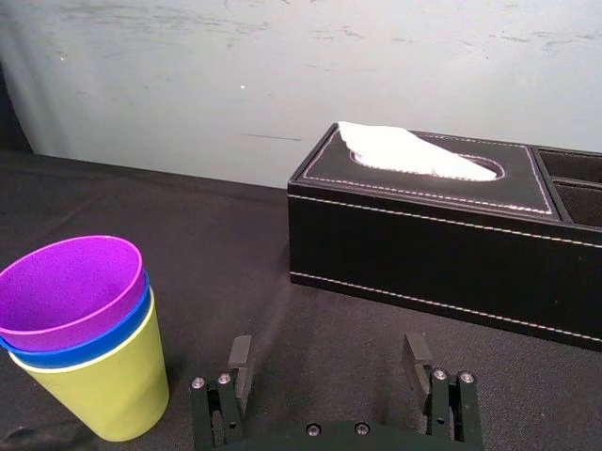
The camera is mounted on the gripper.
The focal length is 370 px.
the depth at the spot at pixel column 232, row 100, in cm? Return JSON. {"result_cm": 67.9}
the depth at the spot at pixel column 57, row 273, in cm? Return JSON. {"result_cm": 18.7}
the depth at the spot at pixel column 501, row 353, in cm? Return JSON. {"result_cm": 25.4}
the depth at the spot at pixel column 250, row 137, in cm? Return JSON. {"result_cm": 71.3}
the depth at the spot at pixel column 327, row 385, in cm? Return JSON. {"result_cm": 23.6}
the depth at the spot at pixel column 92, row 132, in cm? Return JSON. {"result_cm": 83.1}
